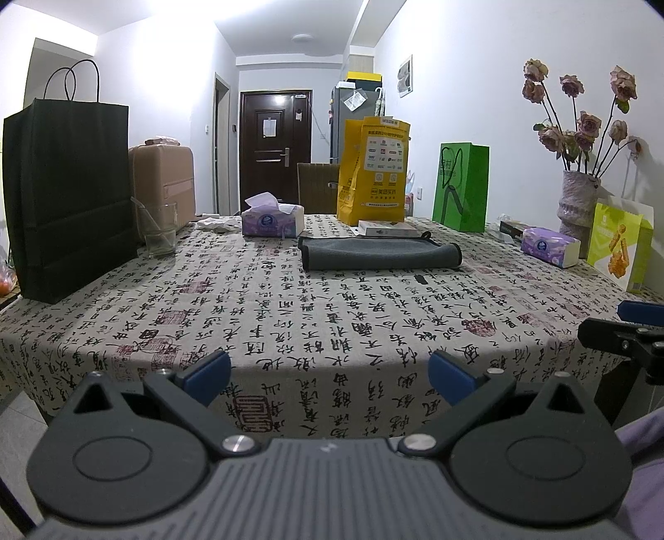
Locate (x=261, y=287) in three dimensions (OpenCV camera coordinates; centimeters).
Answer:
(-10.0, 1.4, 44.3)

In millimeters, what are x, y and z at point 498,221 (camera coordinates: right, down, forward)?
(623, -208, 1021)

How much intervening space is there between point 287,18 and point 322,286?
3821 mm

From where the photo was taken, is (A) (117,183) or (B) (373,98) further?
(B) (373,98)

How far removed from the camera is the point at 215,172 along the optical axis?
12.280 ft

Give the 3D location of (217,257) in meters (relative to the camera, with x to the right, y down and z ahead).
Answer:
(-0.218, -0.039, 0.572)

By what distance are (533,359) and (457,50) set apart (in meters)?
1.856

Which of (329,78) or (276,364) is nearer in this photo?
(276,364)

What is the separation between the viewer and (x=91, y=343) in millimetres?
271

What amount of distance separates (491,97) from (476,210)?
2.663 feet

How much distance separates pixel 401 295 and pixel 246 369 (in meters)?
0.247

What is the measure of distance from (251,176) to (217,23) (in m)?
2.549

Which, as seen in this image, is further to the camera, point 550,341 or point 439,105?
point 439,105

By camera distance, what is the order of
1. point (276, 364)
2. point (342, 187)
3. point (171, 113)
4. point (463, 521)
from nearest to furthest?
point (463, 521) < point (276, 364) < point (342, 187) < point (171, 113)

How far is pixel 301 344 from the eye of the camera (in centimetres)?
31.0

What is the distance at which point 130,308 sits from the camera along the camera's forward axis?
35.6 cm

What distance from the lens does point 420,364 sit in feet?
0.941

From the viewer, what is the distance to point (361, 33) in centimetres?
287.5

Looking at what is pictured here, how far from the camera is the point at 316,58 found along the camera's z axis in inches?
156.00

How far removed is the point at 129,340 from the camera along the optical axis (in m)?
0.289

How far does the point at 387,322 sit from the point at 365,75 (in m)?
3.599

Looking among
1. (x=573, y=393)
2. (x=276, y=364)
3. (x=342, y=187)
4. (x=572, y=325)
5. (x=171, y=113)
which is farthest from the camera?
(x=171, y=113)

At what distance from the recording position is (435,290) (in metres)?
0.452
